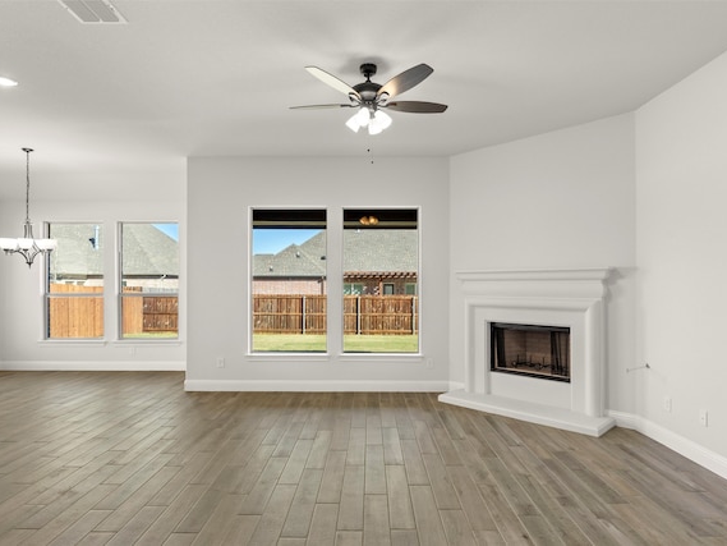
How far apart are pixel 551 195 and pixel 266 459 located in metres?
3.76

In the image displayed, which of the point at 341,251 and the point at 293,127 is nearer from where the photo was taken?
the point at 293,127

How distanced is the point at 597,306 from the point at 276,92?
3.49 metres

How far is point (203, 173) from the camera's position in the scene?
19.5 ft

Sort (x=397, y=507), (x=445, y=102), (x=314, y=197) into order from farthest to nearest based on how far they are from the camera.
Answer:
1. (x=314, y=197)
2. (x=445, y=102)
3. (x=397, y=507)

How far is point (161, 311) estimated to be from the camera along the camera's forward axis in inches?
289

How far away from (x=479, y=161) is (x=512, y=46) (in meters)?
2.43

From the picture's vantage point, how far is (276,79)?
367 cm

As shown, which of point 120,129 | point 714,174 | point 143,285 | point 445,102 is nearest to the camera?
point 714,174

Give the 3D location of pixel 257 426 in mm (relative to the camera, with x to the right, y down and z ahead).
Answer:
(-989, 1429, 4439)

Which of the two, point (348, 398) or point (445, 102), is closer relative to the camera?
point (445, 102)

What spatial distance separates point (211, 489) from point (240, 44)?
291cm

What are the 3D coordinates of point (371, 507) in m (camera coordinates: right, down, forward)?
(0.05, 1.40, 2.85)

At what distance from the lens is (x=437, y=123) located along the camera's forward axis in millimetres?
4663

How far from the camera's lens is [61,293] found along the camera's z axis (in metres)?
7.37

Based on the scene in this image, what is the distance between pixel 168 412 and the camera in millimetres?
4956

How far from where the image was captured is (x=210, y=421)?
181 inches

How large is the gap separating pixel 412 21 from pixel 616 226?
9.53 feet

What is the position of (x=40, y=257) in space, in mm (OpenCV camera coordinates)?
(-4956, -235, 7303)

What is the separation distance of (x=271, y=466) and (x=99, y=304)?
17.1 ft

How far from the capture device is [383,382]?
581 cm

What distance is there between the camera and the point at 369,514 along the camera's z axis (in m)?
2.76

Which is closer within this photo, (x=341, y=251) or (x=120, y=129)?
(x=120, y=129)
